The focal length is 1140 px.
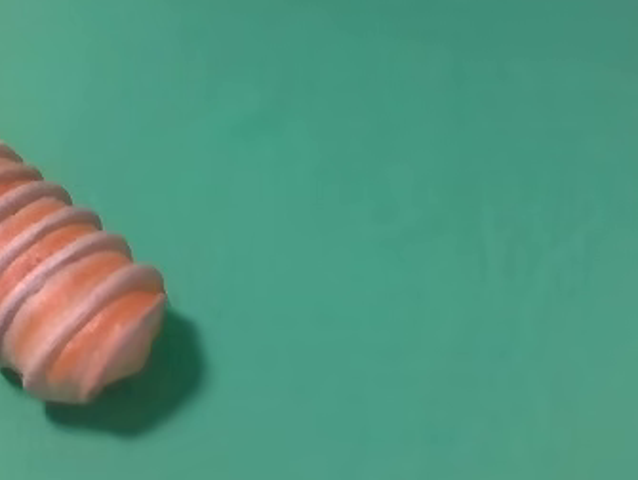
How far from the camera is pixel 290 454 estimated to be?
1.299 feet

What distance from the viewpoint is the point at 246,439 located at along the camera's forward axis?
1.308 feet

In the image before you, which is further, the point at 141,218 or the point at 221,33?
the point at 221,33

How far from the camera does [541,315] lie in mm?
442

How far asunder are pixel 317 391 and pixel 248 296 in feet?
0.162

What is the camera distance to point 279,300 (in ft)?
1.442

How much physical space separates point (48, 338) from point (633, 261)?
0.228m

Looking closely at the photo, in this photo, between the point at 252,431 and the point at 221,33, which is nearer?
the point at 252,431

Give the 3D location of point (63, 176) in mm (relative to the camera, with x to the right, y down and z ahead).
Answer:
(-108, -27, 477)

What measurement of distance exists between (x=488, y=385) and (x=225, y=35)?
0.721 ft

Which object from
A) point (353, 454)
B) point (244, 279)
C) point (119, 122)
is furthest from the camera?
point (119, 122)

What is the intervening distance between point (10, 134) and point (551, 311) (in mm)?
238

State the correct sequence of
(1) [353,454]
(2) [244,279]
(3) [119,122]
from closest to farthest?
(1) [353,454] < (2) [244,279] < (3) [119,122]

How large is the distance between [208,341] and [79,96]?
0.491 feet

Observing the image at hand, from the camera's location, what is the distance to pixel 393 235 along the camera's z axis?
0.464 m

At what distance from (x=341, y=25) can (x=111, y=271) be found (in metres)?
0.212

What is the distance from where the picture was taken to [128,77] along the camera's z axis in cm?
52.0

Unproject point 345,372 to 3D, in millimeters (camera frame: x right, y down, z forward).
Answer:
(9, 47, 420)

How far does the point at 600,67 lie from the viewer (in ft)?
1.770

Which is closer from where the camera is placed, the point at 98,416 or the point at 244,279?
the point at 98,416

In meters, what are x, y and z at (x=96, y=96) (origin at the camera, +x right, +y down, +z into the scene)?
(-0.101, -0.065, 0.511)

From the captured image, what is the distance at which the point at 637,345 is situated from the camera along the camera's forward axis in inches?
17.18

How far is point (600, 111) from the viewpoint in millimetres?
520
